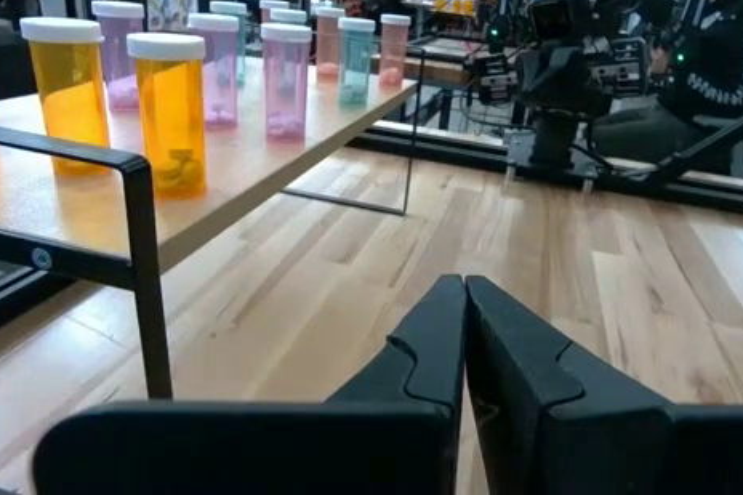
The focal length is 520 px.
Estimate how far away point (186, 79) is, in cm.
20.8
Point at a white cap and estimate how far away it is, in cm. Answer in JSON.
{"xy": [149, 45], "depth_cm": 20.2}
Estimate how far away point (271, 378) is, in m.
0.33
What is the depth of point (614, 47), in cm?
56.6
